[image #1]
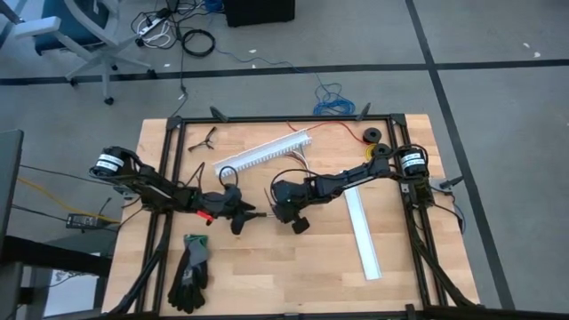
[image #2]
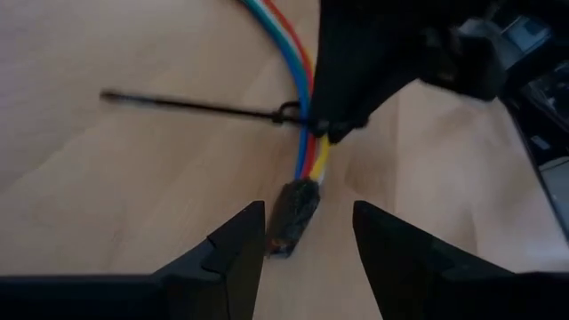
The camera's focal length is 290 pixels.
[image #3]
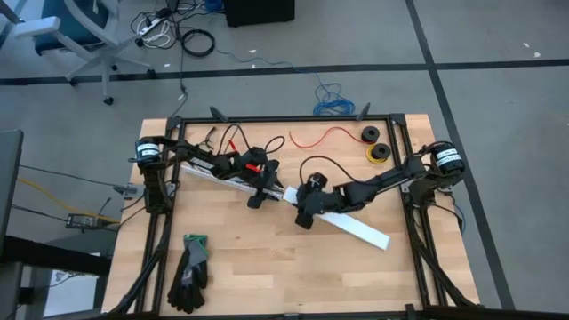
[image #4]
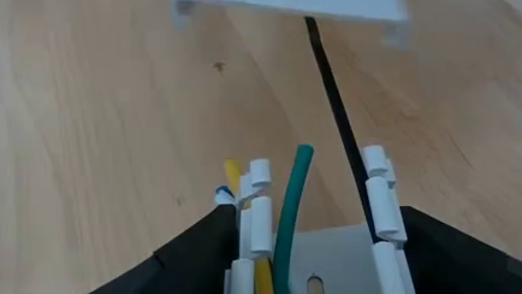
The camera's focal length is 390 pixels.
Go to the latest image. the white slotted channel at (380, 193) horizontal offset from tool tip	right: 11 mm
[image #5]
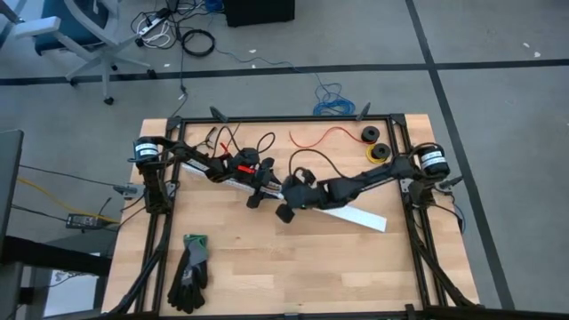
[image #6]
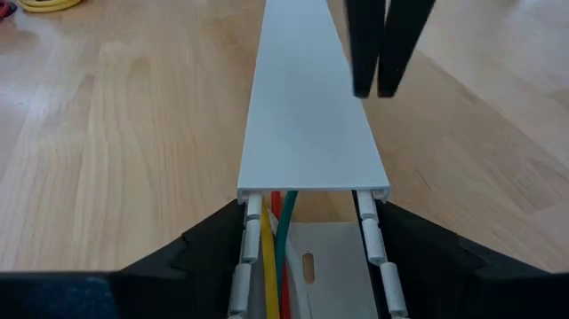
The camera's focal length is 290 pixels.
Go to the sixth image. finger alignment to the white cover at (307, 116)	left: 2 mm and up: 32 mm
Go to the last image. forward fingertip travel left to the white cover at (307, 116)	24 mm
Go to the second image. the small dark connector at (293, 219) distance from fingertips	26 mm
